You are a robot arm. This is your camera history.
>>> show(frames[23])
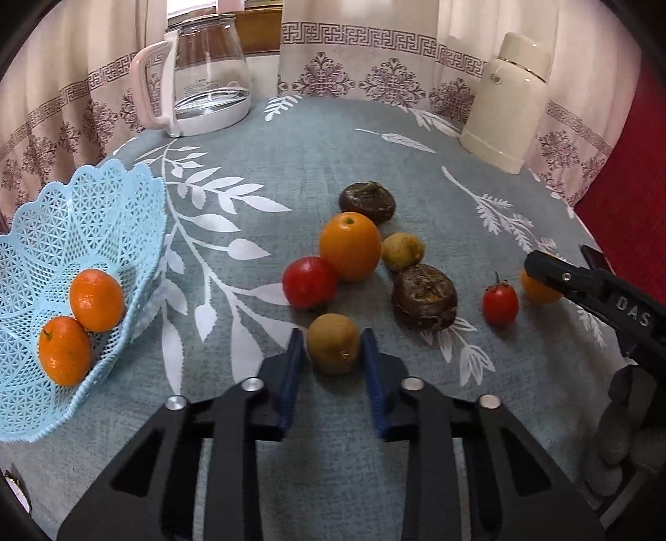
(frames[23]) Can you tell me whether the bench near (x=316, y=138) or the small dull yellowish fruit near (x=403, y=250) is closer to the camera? the small dull yellowish fruit
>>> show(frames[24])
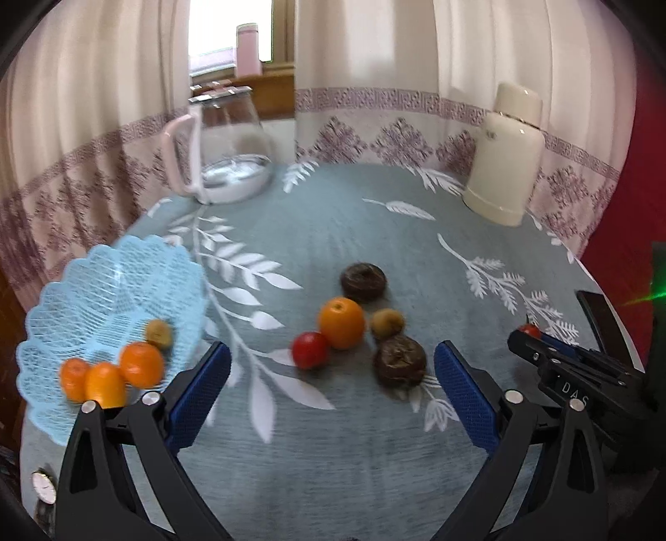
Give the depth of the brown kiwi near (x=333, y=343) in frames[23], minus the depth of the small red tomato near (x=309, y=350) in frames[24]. -0.062 m
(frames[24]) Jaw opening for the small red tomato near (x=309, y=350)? about 0.028 m
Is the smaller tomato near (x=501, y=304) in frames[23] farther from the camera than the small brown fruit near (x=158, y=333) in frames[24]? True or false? false
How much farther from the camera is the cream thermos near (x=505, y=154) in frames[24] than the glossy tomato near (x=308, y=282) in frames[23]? 0.171 m
